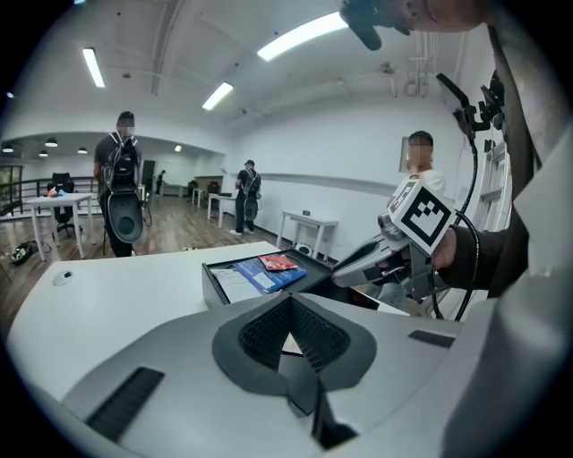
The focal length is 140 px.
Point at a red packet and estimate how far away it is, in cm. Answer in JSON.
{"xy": [273, 263], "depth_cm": 26.9}
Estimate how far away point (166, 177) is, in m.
4.10
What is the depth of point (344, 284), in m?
0.19
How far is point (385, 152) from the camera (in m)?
1.58
